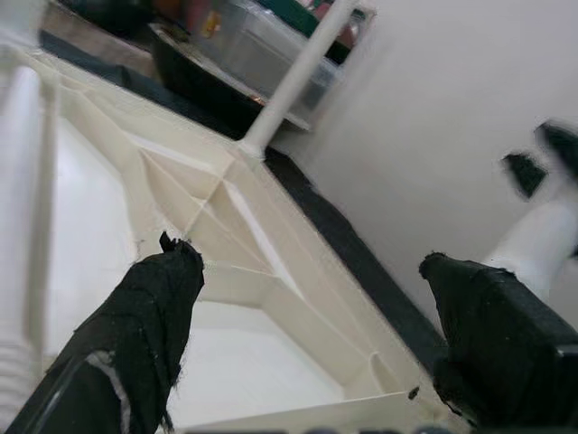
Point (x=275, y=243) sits 0.433 m from the camera.
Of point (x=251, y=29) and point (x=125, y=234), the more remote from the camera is point (x=251, y=29).
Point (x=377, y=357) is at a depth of 0.306 m.
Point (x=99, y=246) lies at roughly 0.253 m from the camera.
